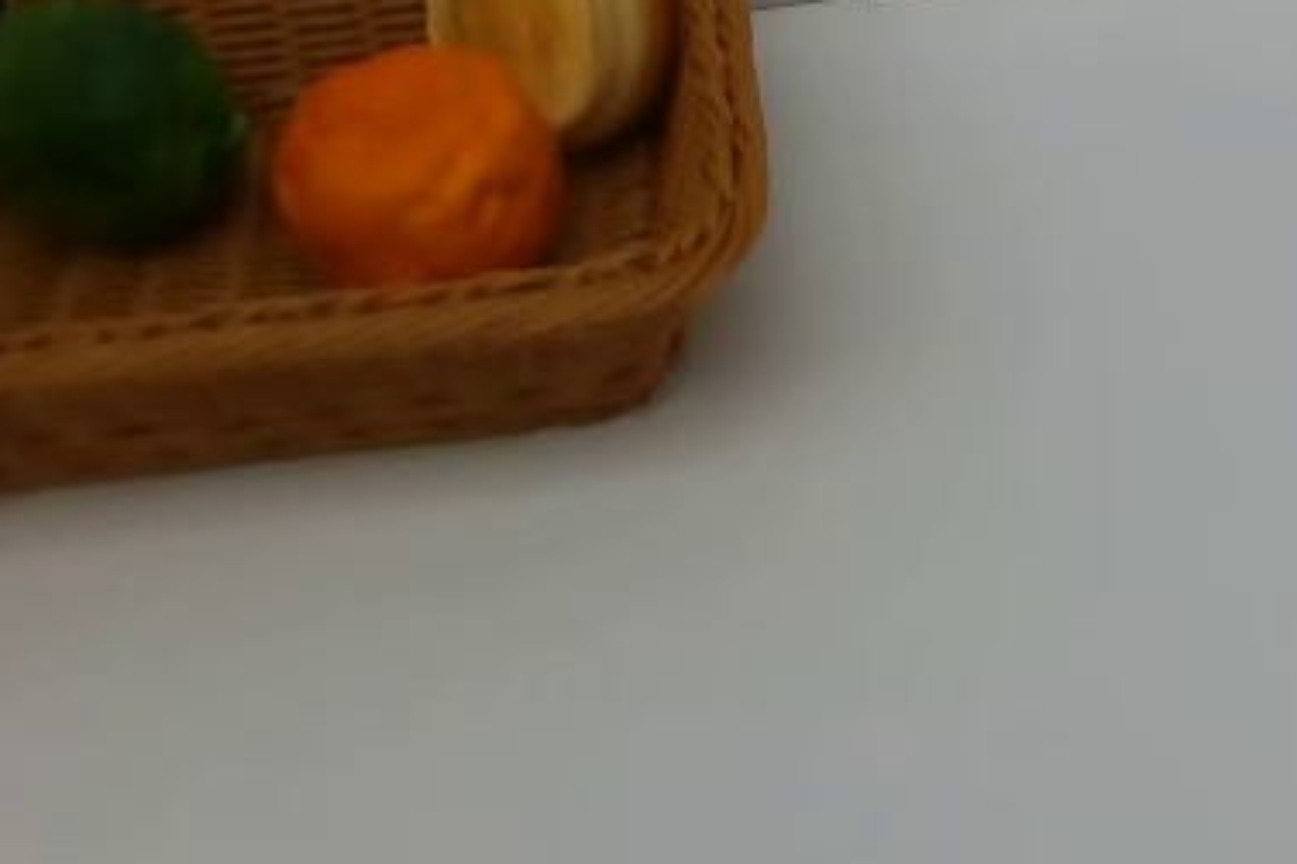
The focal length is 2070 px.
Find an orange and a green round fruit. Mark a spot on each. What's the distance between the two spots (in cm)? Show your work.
Orange: pixel (417, 160), depth: about 52.8 cm
Green round fruit: pixel (87, 115), depth: about 55.8 cm
Difference in the image plane: about 9.5 cm
Depth difference = 55.8 - 52.8 = 3.0 cm
Total distance = sqrt(difference in the image plane^2 + depth difference^2) = sqrt(9.5^2 + 3.0^2) = 10.0 cm
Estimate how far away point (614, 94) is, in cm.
58.0
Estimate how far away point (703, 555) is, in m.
0.512
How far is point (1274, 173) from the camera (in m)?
0.604
